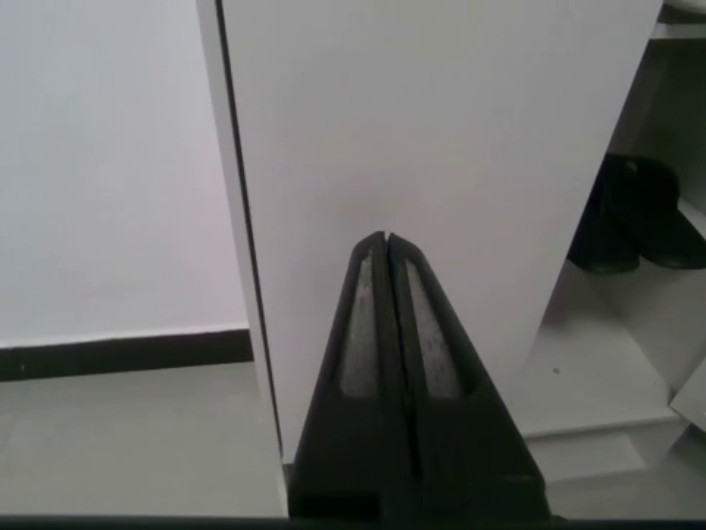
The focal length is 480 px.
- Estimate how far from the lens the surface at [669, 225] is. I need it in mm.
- 465 mm
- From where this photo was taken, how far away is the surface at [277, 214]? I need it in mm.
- 299 mm
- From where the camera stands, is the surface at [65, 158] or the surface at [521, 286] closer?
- the surface at [521, 286]
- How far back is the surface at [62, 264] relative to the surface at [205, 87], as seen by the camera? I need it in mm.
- 109 mm
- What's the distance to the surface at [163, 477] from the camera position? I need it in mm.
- 614 mm
